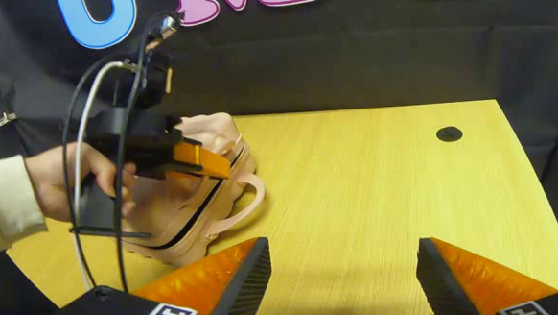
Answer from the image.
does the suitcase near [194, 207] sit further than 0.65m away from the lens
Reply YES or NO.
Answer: NO.
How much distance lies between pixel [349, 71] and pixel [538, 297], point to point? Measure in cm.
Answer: Straight line: 65.8cm.
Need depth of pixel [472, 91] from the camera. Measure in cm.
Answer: Maybe 60.6cm.
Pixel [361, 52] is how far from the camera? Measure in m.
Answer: Roughly 0.611m from the viewpoint.
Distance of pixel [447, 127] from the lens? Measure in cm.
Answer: I'd estimate 59.0cm.
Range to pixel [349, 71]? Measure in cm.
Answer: Approximately 65.8cm.
